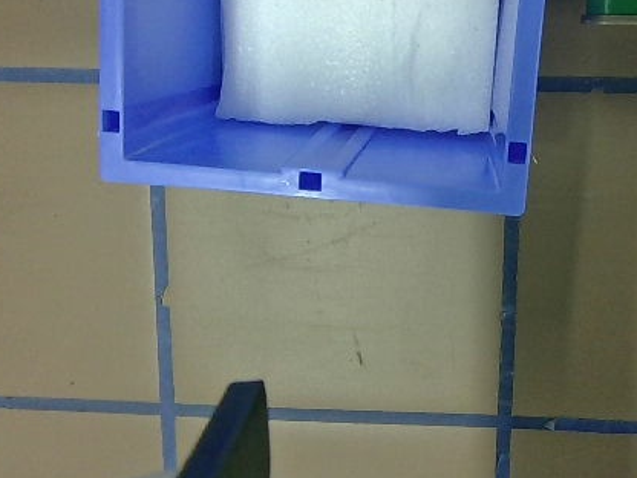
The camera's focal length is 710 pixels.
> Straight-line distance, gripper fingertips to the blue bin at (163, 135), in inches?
approx. 10.2 inches
